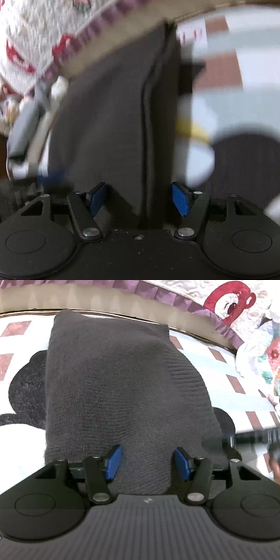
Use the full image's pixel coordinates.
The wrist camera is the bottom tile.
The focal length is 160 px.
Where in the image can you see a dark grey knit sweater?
(111, 392)

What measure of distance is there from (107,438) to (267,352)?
0.712 metres

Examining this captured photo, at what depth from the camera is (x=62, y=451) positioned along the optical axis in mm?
119

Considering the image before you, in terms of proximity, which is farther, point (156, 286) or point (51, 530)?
point (156, 286)

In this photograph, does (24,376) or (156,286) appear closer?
(24,376)

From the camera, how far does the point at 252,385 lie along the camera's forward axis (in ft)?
1.600

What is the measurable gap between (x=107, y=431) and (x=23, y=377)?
189mm

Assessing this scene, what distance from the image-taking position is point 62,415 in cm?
13.0

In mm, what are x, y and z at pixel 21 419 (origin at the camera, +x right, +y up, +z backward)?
(-163, 0, -177)

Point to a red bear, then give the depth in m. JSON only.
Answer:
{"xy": [229, 301], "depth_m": 0.328}

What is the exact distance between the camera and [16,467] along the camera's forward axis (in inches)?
5.73

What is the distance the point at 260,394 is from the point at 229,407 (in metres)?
0.273

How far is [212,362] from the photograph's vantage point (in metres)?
0.438

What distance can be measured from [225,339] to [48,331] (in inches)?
24.13

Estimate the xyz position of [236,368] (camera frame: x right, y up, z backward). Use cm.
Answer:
(35.4, 19.0, -49.5)

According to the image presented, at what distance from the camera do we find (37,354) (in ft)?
0.771

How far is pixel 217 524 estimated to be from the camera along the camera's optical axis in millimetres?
45

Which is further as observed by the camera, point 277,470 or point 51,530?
point 277,470

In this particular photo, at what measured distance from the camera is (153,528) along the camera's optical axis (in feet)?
0.150
